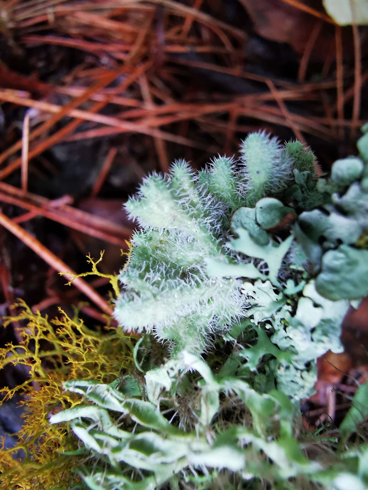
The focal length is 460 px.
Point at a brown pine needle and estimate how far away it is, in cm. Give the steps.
Position in the image: (356, 74)
Edge pixels: (352, 2), (352, 139)
Apparent size = 139 - 2 = 137 px
Physical size ≈ 3.5 cm
Distance from the camera = focal length × physical size / apparent size = 460 × 3.5 / 137 = 11.8 cm
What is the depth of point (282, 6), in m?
0.117
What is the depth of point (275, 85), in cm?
12.5
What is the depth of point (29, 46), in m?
0.128
